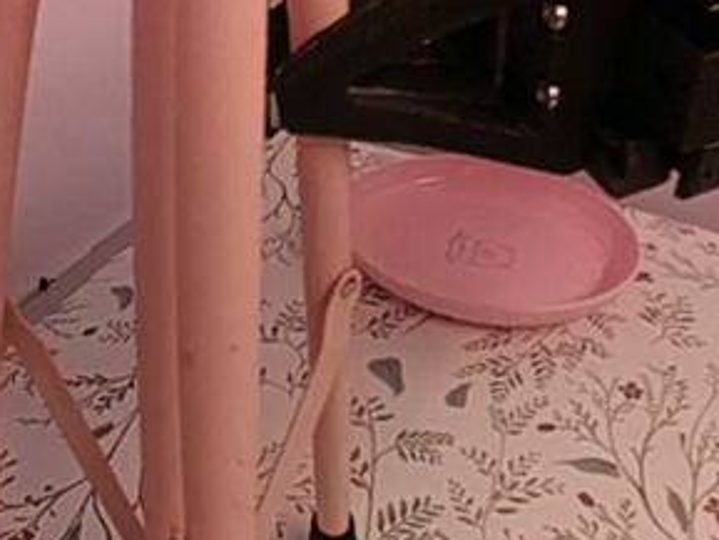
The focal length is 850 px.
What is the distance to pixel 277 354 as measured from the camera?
0.45 meters

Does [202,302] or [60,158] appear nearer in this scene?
[202,302]

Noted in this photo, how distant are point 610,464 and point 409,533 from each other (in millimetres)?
113

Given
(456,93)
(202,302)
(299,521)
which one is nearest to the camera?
(202,302)

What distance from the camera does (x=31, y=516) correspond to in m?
0.34

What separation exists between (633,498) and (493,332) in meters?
0.14

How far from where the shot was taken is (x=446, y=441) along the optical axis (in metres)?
0.40

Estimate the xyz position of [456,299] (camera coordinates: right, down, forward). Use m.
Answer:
(0.054, 0.016, 0.472)

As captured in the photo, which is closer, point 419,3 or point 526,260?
point 419,3

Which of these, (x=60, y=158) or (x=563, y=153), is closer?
(x=563, y=153)

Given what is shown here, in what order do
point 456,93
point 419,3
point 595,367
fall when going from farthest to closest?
point 595,367, point 456,93, point 419,3

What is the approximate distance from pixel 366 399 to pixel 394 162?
23.1 cm

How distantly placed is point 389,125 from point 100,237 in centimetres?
42.5

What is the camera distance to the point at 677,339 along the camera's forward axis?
0.49 metres

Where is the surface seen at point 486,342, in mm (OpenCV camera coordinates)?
(72, 40, 474)

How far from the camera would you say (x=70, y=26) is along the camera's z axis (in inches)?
19.50

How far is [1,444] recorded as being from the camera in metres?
0.38

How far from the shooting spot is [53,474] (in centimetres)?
36.4

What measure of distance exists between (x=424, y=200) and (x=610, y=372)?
7.59 inches

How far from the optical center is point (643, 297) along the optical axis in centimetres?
52.9

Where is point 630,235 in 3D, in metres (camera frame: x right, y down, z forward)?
(0.179, -0.026, 0.543)

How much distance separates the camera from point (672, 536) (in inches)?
14.03

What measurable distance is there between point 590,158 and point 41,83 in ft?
1.25
